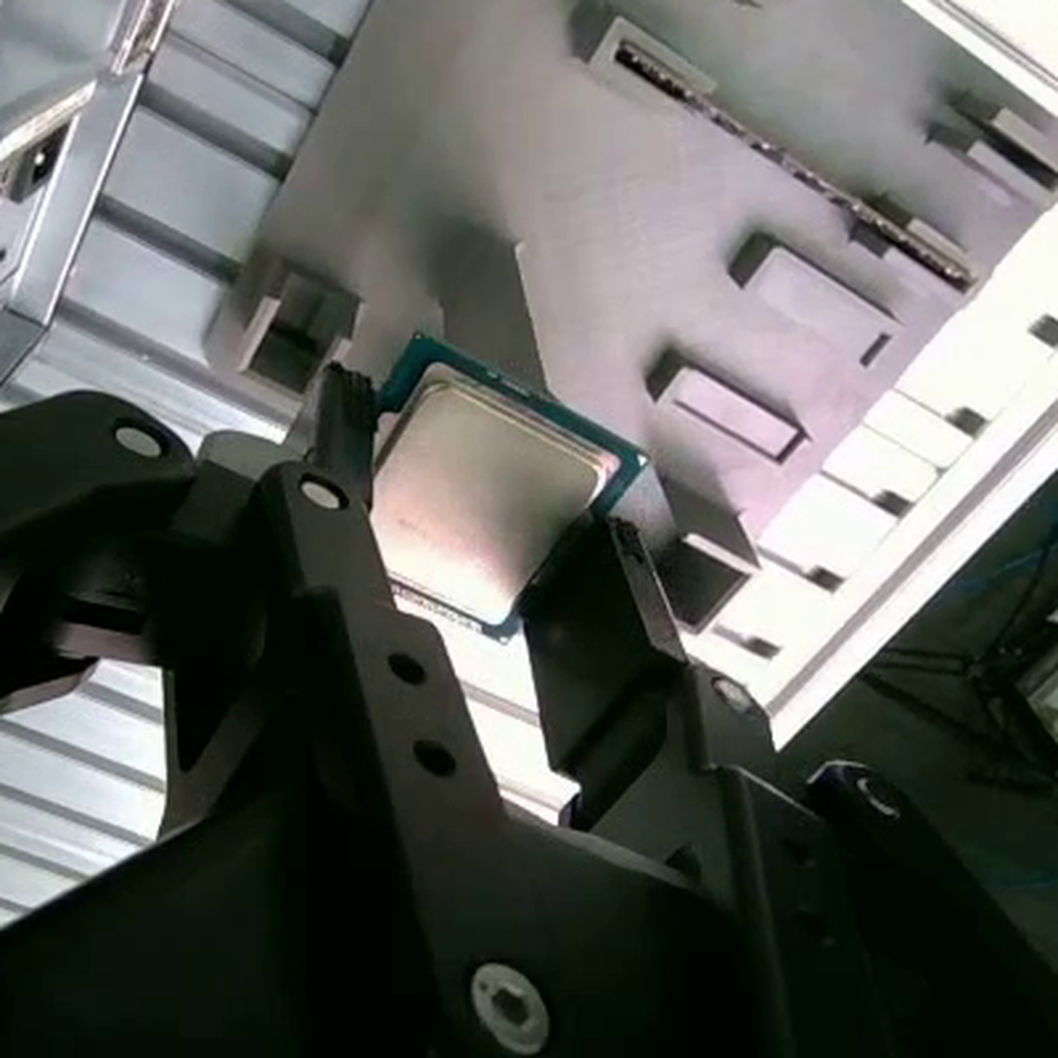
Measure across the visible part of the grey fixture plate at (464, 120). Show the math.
True size: about 21.5 cm
Edges: (358, 41), (935, 329)
Size in pixels = sqrt((935 - 358)^2 + (329 - 41)^2) = 645 px
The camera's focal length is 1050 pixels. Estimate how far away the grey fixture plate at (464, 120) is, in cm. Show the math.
Distance = focal length * true size / size in pixels = 1050 * 21.5 / 645 = 35.0 cm
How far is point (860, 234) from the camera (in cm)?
33.5
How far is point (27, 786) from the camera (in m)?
0.495
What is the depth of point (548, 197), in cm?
33.7
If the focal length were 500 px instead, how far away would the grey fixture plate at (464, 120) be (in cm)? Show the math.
Distance = focal length * true size / size in pixels = 500 * 21.5 / 645 = 16.7 cm
